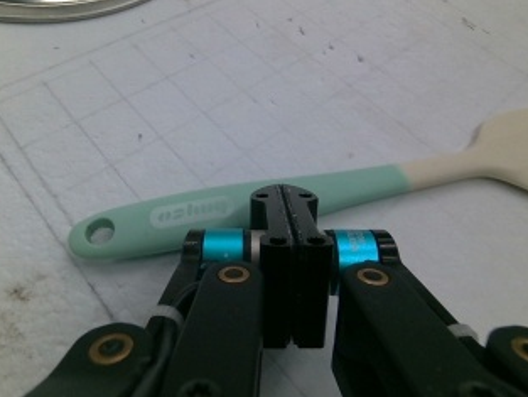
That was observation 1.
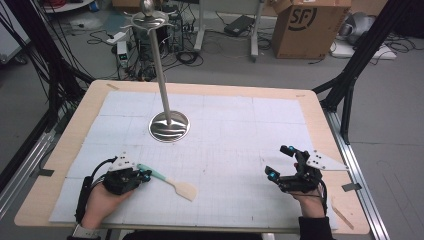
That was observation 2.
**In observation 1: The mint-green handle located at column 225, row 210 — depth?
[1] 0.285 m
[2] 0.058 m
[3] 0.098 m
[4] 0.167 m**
[3] 0.098 m

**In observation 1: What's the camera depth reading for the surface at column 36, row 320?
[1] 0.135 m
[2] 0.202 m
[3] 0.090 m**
[3] 0.090 m

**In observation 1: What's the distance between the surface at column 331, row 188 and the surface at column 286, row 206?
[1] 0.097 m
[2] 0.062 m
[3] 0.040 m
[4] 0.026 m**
[4] 0.026 m

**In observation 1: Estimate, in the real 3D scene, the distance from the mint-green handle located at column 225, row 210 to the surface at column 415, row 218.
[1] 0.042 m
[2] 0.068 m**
[2] 0.068 m

